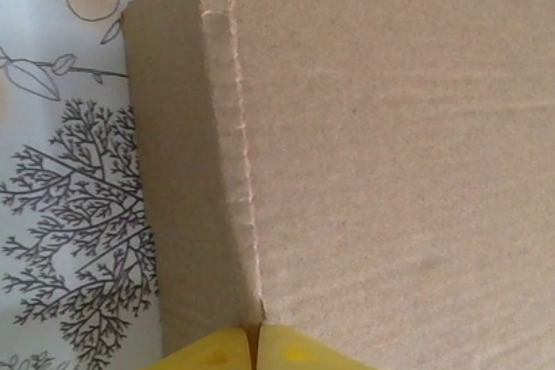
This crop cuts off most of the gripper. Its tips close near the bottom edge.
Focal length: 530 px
How far to go forward till I'm level with the cardboard at [408, 162], in cm?
Answer:
Approximately 3.4 cm.
How far to the left or right of where the gripper is pointing is the cardboard at [408, 162], in cm?
Answer:
About 3.3 cm to the right.
